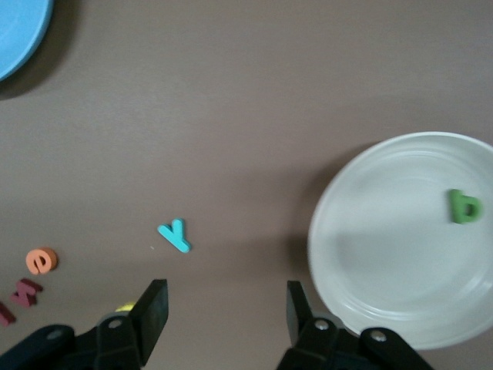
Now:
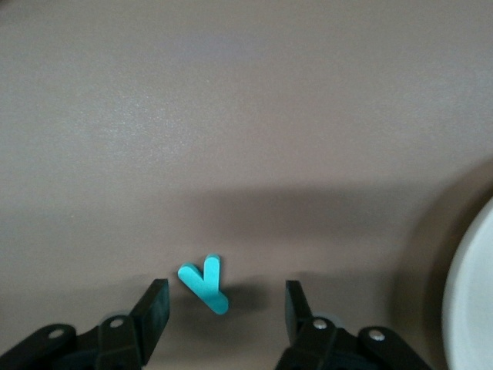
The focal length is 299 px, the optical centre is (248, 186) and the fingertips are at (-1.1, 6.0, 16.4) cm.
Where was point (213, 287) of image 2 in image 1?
[179, 236]
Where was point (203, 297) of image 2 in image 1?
[173, 242]
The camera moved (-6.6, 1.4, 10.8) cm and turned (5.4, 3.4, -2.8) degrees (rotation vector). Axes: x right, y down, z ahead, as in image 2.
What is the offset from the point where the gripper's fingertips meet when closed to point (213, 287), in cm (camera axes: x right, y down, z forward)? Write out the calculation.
Same point in image 1: (179, 236)
Lens distortion: small
Without the rotation = (179, 236) rotated by (-5.4, -3.4, 2.8) degrees = (155, 263)
Disparity in x = 155 - 213 = -58 px
Pixels from centre = 155 - 248 = -93 px
Depth = (focal length · move right - pixels from centre · move ahead) / disparity = (299 · (-6.6) - (-93) · 10.8) / (-58) = (-1973.4 - (-1004.4)) / (-58) = -969 / (-58) = 16.7 cm
Right of the camera = (x - centre x) · depth / focal length = (213 - 248) · 16.7 / 299 = -2.0 cm
Down from the camera = (y - centre y) · depth / focal length = (287 - 186) · 16.7 / 299 = 5.6 cm
Offset = (right, down, depth) - fingertips = (-2.0, 5.6, 16.7) - (-1.1, 6.0, 16.4) = (-0.9, -0.4, 0.3) cm
Would closing now pinch that exact spot? yes
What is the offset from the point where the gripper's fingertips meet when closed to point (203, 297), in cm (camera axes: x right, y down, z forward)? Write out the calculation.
Same point in image 1: (173, 242)
Lens distortion: small
Without the rotation = (173, 242) rotated by (-5.4, -3.4, 2.8) degrees = (148, 269)
Disparity in x = 148 - 203 = -55 px
Pixels from centre = 148 - 248 = -100 px
Depth = (focal length · move right - pixels from centre · move ahead) / disparity = (299 · (-6.6) - (-100) · 10.8) / (-55) = (-1973.4 - (-1080)) / (-55) = -893.4 / (-55) = 16.2 cm
Right of the camera = (x - centre x) · depth / focal length = (203 - 248) · 16.2 / 299 = -2.4 cm
Down from the camera = (y - centre y) · depth / focal length = (297 - 186) · 16.2 / 299 = 6.0 cm
Offset = (right, down, depth) - fingertips = (-2.4, 6.0, 16.2) - (-1.1, 6.0, 16.4) = (-1.3, 0.0, -0.2) cm
Would closing now pinch that exact spot? yes
